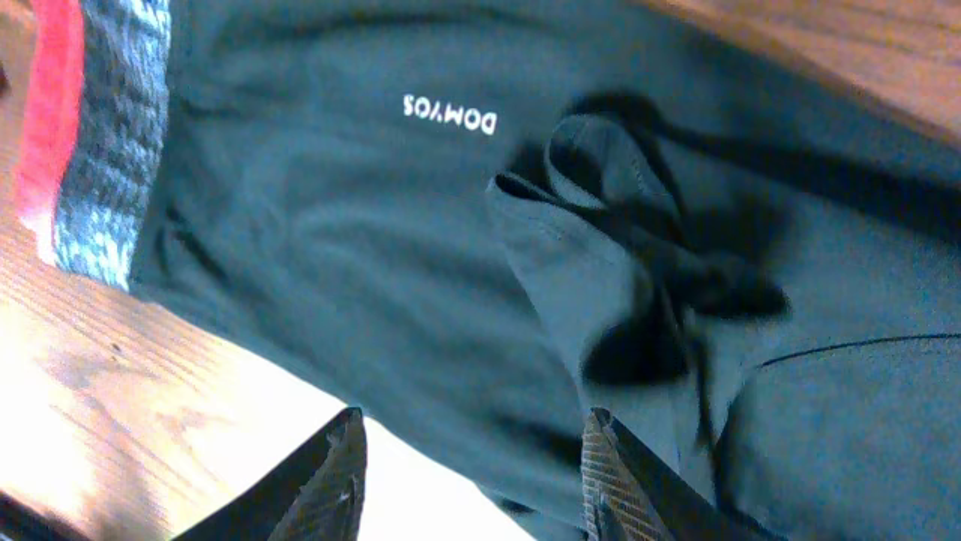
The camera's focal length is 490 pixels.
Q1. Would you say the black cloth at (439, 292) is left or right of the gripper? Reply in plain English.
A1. In the photo, the black cloth at (439, 292) is found to the left of the gripper.

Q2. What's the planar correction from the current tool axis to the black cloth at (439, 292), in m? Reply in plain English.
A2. To line the gripper up with the black cloth at (439, 292) in its own frame, it should move 0.017 m left and 0.026 m down.

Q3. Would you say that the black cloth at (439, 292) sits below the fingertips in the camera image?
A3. No.

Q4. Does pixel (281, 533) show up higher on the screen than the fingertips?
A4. No.

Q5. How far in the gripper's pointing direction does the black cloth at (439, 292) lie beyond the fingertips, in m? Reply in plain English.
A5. The forward distance from the fingertips along the gripper's pointing direction to the black cloth at (439, 292) is 0.116 m.

